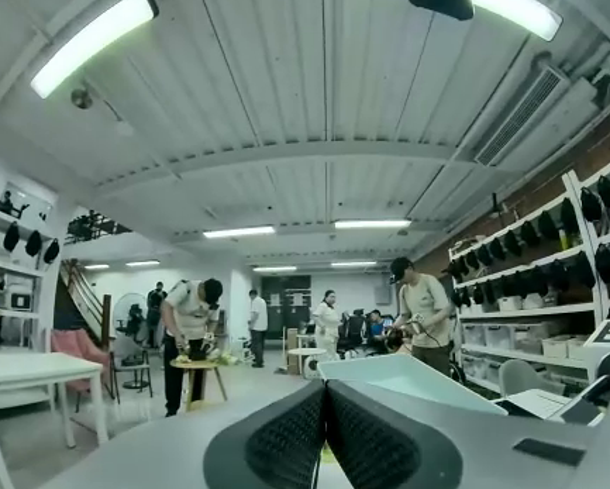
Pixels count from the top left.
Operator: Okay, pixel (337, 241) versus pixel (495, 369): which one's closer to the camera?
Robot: Pixel (495, 369)
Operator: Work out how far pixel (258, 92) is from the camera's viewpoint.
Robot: 5.8 ft
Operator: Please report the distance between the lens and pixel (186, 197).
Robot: 10.7 ft
